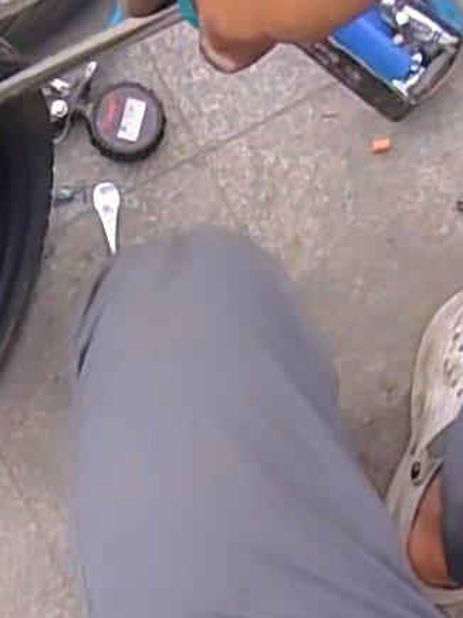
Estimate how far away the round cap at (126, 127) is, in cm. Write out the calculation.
Edge pixels: (125, 80), (125, 163)
Real size ~ 7.8 cm
Size in pixels = 163 - 80 = 83 px
Focal length ~ 840 px
Distance from the camera = focal length * real size / size in pixels = 840 * 7.8 / 83 = 78.9 cm
